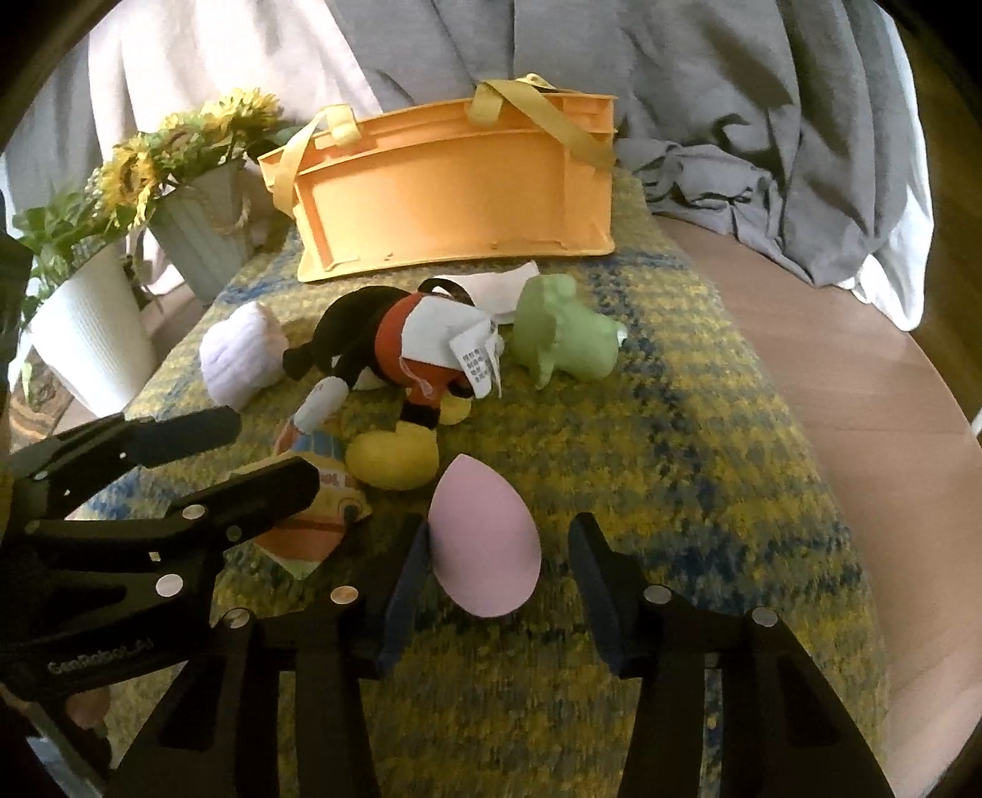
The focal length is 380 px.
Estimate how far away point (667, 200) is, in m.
0.384
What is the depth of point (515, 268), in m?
0.278
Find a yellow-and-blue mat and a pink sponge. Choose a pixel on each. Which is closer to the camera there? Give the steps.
Yellow-and-blue mat: pixel (676, 467), depth ≈ 15.0 cm
Pink sponge: pixel (485, 541), depth ≈ 9.9 cm
Compare the depths: 9.9 < 15.0
Closer: pink sponge
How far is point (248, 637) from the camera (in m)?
0.054
